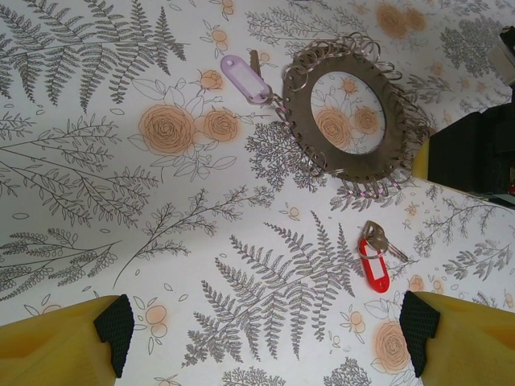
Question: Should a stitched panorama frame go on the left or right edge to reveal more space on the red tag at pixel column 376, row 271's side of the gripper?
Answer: right

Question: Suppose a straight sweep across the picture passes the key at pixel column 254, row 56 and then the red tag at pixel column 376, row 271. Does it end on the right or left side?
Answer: right

